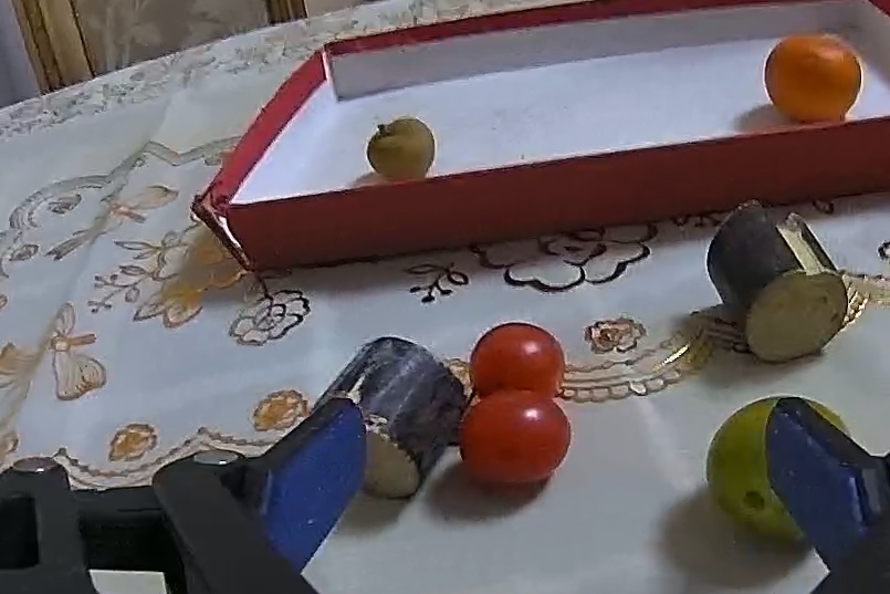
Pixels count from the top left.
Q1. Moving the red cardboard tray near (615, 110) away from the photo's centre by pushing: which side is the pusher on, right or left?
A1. Left

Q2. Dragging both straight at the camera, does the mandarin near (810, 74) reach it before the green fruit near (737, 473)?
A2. No

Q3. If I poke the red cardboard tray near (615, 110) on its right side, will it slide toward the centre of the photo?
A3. Yes

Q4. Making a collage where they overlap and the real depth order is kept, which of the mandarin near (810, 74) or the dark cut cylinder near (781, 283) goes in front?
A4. The dark cut cylinder

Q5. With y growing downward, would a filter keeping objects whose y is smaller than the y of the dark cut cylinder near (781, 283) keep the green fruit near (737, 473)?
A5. No

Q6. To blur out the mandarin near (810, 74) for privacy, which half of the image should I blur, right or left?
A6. Right

